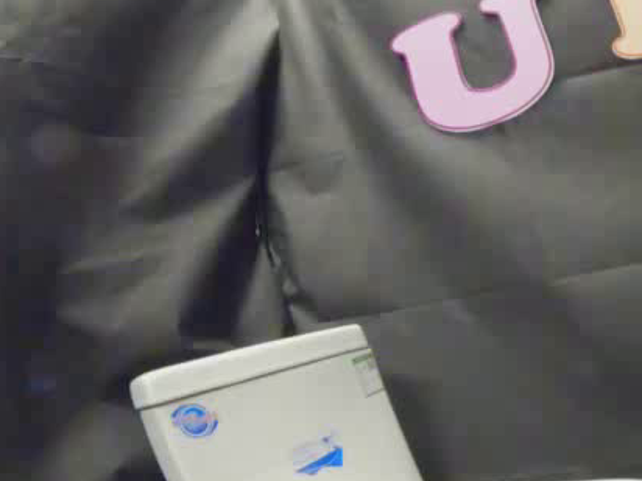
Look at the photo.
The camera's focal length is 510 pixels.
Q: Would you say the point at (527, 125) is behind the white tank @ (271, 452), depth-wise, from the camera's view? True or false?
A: true
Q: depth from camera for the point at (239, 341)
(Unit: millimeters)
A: 933
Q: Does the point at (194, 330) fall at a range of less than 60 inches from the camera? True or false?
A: true
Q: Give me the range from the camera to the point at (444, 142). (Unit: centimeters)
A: 88.8
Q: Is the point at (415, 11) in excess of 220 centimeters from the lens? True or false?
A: false
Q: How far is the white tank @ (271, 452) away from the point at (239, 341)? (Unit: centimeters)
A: 37.9
